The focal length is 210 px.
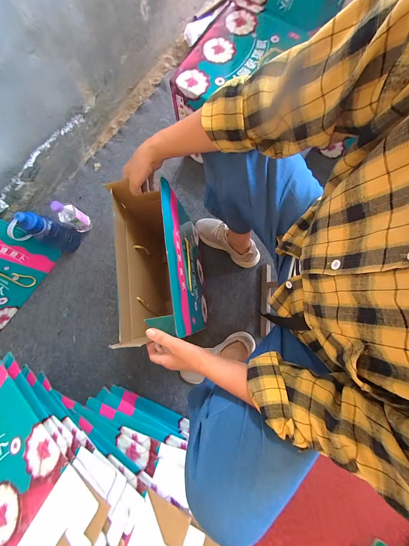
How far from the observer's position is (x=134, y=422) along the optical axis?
557 mm

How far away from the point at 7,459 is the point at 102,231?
673 millimetres

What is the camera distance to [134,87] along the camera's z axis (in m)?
0.91

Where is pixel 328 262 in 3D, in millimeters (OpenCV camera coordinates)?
(154, -13, 263)

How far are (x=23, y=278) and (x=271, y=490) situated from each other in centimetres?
88.3

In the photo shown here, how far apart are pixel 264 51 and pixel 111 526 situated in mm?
1163

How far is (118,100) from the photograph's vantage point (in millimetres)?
875

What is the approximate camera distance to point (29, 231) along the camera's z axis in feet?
2.08

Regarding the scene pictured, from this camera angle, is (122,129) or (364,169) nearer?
(364,169)

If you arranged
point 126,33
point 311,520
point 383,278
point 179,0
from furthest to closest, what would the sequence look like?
point 179,0 → point 126,33 → point 311,520 → point 383,278

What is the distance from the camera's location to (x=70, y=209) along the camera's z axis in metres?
0.72

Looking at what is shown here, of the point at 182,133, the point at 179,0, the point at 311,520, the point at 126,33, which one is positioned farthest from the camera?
the point at 179,0

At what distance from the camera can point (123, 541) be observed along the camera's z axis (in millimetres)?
387

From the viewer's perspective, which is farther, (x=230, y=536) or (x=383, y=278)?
(x=230, y=536)

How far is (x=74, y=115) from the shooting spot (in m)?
0.76

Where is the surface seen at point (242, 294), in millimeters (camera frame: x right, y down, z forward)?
(136, 78, 762)

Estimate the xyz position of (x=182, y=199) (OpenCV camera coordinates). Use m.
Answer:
(-0.086, -0.291, 0.838)

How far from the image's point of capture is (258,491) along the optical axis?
26.9cm

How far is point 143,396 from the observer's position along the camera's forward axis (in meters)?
0.70

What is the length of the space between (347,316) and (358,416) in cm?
11.9

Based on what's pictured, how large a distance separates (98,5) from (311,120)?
35.17 inches

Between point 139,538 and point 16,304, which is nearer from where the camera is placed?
point 139,538

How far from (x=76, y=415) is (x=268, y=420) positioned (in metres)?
0.52
